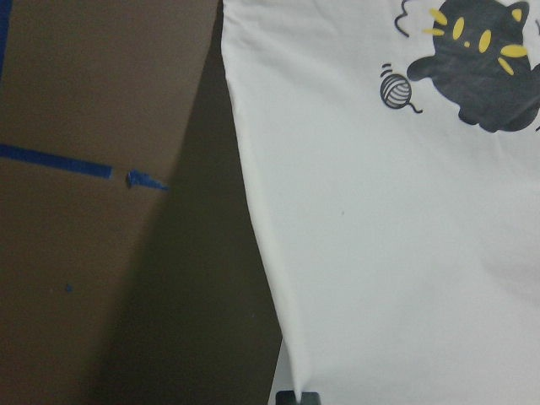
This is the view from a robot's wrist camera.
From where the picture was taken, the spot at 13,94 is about 29.0 centimetres away.
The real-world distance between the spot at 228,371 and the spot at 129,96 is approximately 23.8 centimetres.
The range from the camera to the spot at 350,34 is 32.0 centimetres.
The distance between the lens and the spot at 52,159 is 30.0 centimetres.
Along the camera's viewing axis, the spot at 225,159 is 32.4 centimetres out.
